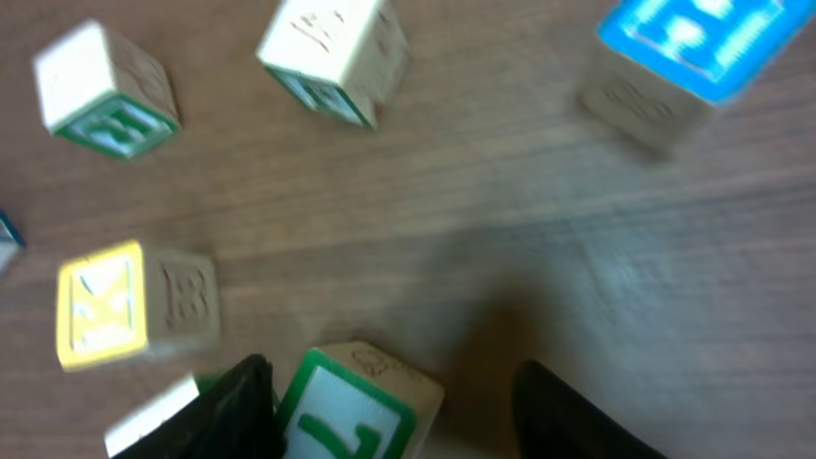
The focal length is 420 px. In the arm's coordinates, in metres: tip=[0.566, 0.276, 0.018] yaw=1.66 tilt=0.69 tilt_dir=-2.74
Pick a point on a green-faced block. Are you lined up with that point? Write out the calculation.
Green-faced block: at (351, 415)
Where the gripper would land, going straight down: (403, 379)
Error right in the image ≈ -0.007 m
Error up in the image ≈ -0.005 m
Image right, in the arm's axes = (cos(yaw), sin(yaw)) = (cos(1.66), sin(1.66)) = (-0.089, 0.996)
Image up, in the arm's axes = (-sin(yaw), cos(yaw)) = (-0.996, -0.089)
Move = error right × image right + error up × image up = -0.007 × (-0.089, 0.996) + (-0.005) × (-0.996, -0.089) = (0.006, -0.007) m
Goal = tip + move = (0.566, 0.276) + (0.006, -0.007) = (0.572, 0.269) m
Distance to move = √(0.006² + (-0.007)²) = 0.009 m
Lined up (within 0.02 m)? 0.009 < 0.02, so yes
